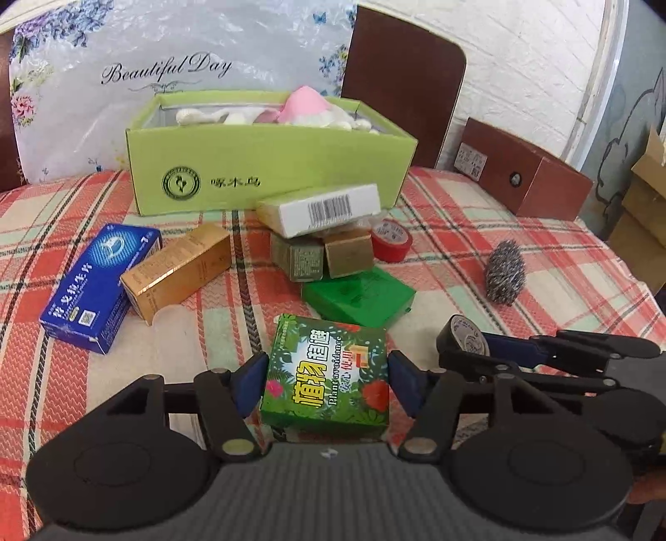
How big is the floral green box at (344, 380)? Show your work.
Physical size ≈ 5.5 cm
Endpoints: (268, 368), (388, 387)
Size in the image = √((388 − 268)² + (387 − 368)²) = 121 px
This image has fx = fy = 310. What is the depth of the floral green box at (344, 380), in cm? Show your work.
Distance from the camera = focal length × physical size ÷ size in the image = 310 × 5.5 ÷ 121 = 14.1 cm
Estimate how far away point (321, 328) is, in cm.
15.1
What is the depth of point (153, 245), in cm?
21.1
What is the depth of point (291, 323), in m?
0.151
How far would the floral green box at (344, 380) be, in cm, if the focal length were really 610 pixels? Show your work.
Distance from the camera = focal length × physical size ÷ size in the image = 610 × 5.5 ÷ 121 = 27.7 cm
